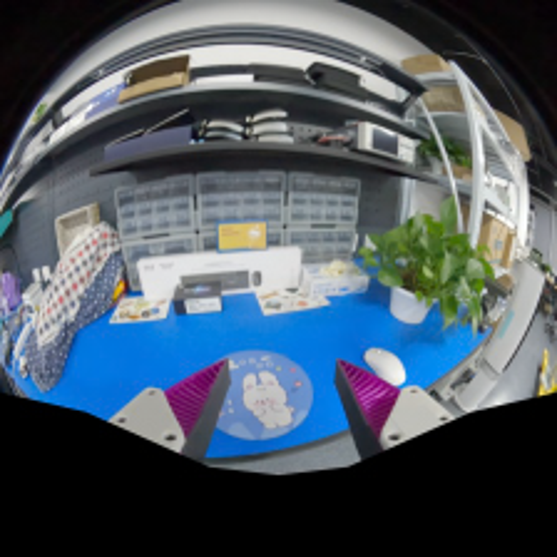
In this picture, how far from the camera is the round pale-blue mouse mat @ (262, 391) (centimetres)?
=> 36.4 cm
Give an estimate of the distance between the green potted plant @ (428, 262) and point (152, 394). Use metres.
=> 0.587 m
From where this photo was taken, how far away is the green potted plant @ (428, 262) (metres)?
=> 0.455 m
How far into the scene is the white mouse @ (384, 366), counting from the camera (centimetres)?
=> 38.0 cm
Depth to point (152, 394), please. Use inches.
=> 3.4 in
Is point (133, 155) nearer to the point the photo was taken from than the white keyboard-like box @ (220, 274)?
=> yes
